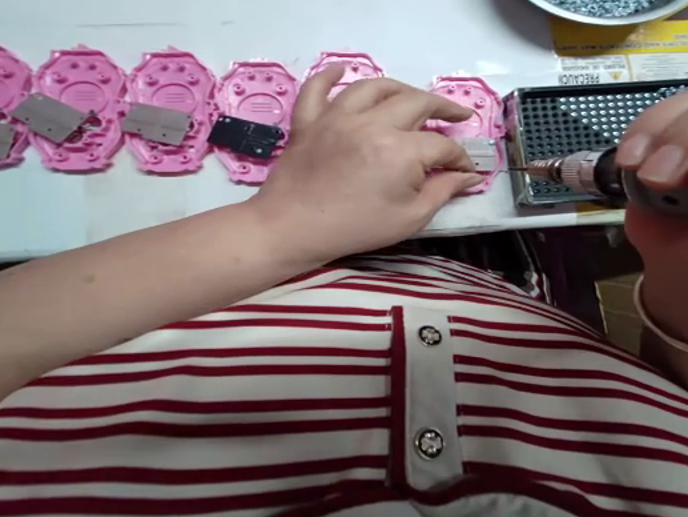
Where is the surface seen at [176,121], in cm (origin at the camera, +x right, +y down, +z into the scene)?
(-9.7, -10.5, 24.5)

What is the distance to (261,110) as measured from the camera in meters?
0.250

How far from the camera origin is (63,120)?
0.254 meters

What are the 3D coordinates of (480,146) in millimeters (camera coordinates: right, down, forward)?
(80, -86, 235)

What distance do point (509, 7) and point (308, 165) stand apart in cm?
19.8

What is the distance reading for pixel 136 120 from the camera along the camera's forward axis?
250 millimetres

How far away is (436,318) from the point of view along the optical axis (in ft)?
0.654

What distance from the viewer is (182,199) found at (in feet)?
0.894

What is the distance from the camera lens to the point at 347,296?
7.86 inches

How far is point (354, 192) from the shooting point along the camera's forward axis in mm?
177

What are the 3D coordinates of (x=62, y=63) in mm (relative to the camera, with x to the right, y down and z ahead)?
(-171, -156, 253)

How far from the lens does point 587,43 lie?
8.83 inches

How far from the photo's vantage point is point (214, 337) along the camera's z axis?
0.603 ft

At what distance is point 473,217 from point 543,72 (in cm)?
13.0
